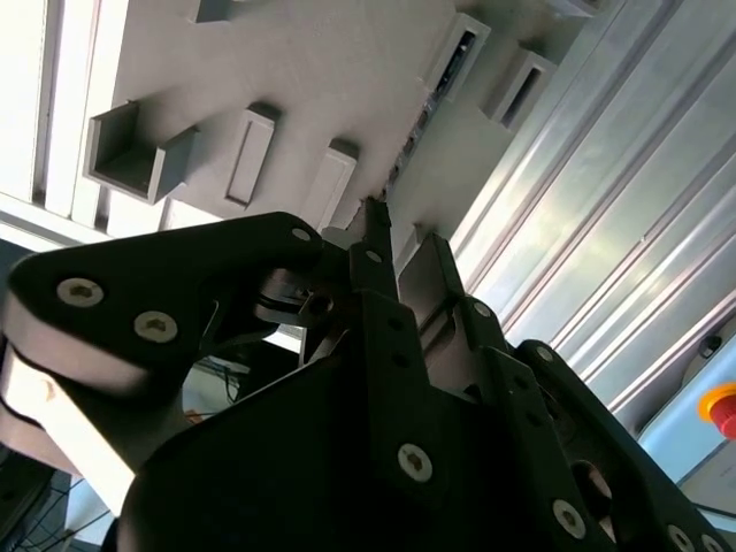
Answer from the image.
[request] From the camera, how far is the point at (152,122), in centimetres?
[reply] 25.2 cm
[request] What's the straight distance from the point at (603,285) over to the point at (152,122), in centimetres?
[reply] 29.5 cm
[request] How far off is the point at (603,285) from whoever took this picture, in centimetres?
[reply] 29.9 cm
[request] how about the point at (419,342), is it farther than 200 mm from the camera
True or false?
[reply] False
